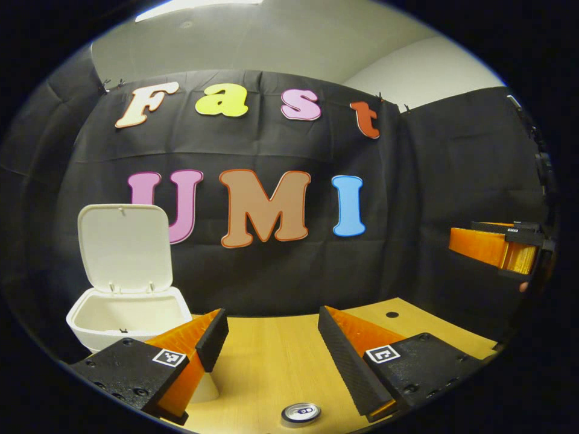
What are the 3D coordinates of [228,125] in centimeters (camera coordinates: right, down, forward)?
(-22.9, -40.5, 63.5)

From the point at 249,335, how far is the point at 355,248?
539mm

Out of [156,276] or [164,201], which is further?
[164,201]

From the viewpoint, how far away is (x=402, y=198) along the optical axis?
2.472ft

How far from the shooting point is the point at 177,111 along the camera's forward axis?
57.5cm

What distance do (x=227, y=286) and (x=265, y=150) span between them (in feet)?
1.925

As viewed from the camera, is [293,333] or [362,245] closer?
[293,333]

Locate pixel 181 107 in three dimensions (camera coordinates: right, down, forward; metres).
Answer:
(-0.439, -0.530, 0.580)

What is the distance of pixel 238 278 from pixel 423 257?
2.682 ft

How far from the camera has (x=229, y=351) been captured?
36.9cm

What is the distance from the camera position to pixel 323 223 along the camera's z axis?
0.719 metres

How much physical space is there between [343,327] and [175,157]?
0.727 m

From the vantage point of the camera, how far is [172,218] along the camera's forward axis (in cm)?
57.2

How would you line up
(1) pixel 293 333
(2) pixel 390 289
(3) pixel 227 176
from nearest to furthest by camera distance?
1. (1) pixel 293 333
2. (3) pixel 227 176
3. (2) pixel 390 289

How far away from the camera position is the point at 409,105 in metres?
0.847

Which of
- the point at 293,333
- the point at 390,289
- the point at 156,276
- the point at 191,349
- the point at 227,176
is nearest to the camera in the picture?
the point at 191,349

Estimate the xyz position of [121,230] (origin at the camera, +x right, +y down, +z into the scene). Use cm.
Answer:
(-29.8, 2.7, 24.2)

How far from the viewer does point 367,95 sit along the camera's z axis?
83.8 centimetres

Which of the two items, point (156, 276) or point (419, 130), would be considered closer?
point (156, 276)

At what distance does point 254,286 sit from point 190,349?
2.076 feet

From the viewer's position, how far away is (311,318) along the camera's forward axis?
589 mm

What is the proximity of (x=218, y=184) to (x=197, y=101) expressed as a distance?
17.92 inches

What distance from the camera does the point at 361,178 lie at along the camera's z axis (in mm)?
749
